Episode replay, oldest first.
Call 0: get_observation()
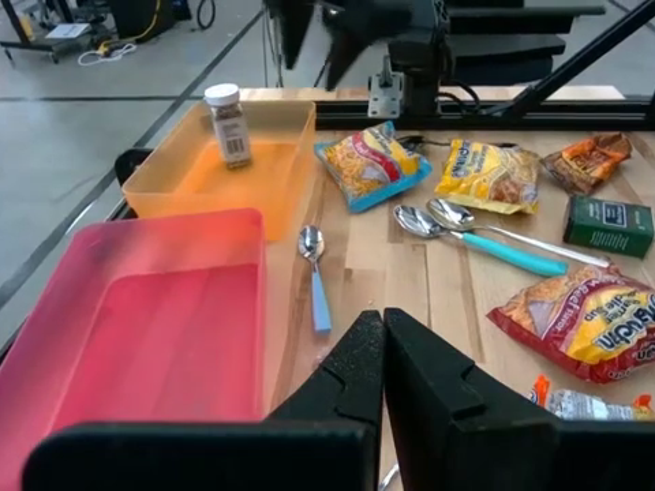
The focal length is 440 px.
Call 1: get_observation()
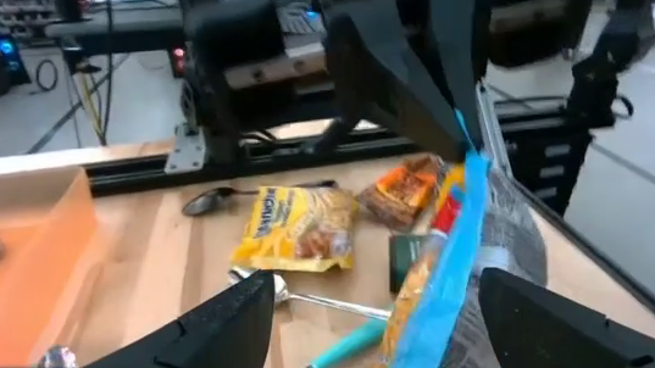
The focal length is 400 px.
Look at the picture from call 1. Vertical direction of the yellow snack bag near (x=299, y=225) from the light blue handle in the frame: up
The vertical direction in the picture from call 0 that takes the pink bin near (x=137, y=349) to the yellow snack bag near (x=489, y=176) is up.
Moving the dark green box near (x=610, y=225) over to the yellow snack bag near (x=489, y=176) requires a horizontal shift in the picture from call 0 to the left.
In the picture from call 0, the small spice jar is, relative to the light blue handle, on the left.
